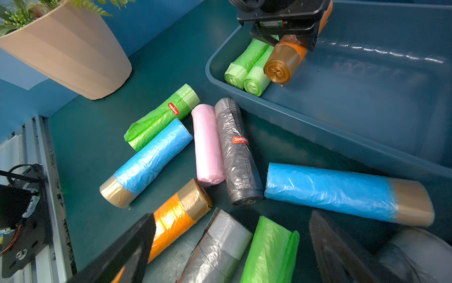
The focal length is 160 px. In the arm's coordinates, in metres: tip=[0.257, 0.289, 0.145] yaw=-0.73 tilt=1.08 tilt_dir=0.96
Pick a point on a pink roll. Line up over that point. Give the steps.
Pink roll: pixel (207, 150)
Going straight down, the gripper lands at: (250, 239)
Offset right in the image: about -0.055 m
Offset up in the image: about 0.108 m
Image right, in the arm's axes = (cos(yaw), sin(yaw)) = (cos(-0.73), sin(-0.73)) = (0.745, -0.667)
Image up, in the arm's axes = (-sin(yaw), cos(yaw)) = (0.667, 0.745)
Move = offset right * image right + offset up * image up = -0.055 * (0.745, -0.667) + 0.108 * (0.667, 0.745) = (0.031, 0.117) m
New position = tip + move = (0.257, 0.289) + (0.031, 0.117) = (0.288, 0.406) m
Length of the move = sqrt(0.031^2 + 0.117^2) = 0.121 m
Lined up before moving (within 0.02 m)? 0.121 >= 0.02, so no
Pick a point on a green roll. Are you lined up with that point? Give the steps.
Green roll: pixel (272, 255)
Going straight down, the gripper lands at: (250, 239)
Offset right in the image: about 0.022 m
Offset up in the image: about -0.014 m
Image right, in the arm's axes = (cos(yaw), sin(yaw)) = (cos(-0.73), sin(-0.73)) = (0.745, -0.667)
Image up, in the arm's axes = (-sin(yaw), cos(yaw)) = (0.667, 0.745)
Move = offset right * image right + offset up * image up = 0.022 * (0.745, -0.667) + (-0.014) * (0.667, 0.745) = (0.007, -0.025) m
New position = tip + move = (0.257, 0.289) + (0.007, -0.025) = (0.264, 0.264) m
Length of the move = sqrt(0.007^2 + (-0.025)^2) = 0.026 m
Lined up (within 0.02 m)? 0.026 >= 0.02, so no
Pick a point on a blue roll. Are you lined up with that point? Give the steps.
Blue roll: pixel (129, 181)
Going straight down, the gripper lands at: (250, 239)
Offset right in the image: about -0.179 m
Offset up in the image: about 0.072 m
Image right, in the arm's axes = (cos(yaw), sin(yaw)) = (cos(-0.73), sin(-0.73)) = (0.745, -0.667)
Image up, in the arm's axes = (-sin(yaw), cos(yaw)) = (0.667, 0.745)
Move = offset right * image right + offset up * image up = -0.179 * (0.745, -0.667) + 0.072 * (0.667, 0.745) = (-0.085, 0.173) m
New position = tip + move = (0.257, 0.289) + (-0.085, 0.173) = (0.172, 0.462) m
Length of the move = sqrt((-0.085)^2 + 0.173^2) = 0.193 m
Lined up (within 0.02 m)? 0.193 >= 0.02, so no
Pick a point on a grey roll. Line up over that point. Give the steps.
Grey roll: pixel (245, 190)
Going straight down, the gripper lands at: (250, 239)
Offset right in the image: about 0.000 m
Offset up in the image: about 0.047 m
Image right, in the arm's axes = (cos(yaw), sin(yaw)) = (cos(-0.73), sin(-0.73)) = (0.745, -0.667)
Image up, in the arm's axes = (-sin(yaw), cos(yaw)) = (0.667, 0.745)
Move = offset right * image right + offset up * image up = 0.000 * (0.745, -0.667) + 0.047 * (0.667, 0.745) = (0.031, 0.035) m
New position = tip + move = (0.257, 0.289) + (0.031, 0.035) = (0.288, 0.324) m
Length of the move = sqrt(0.031^2 + 0.035^2) = 0.047 m
Lined up before moving (within 0.02 m)? 0.047 >= 0.02, so no
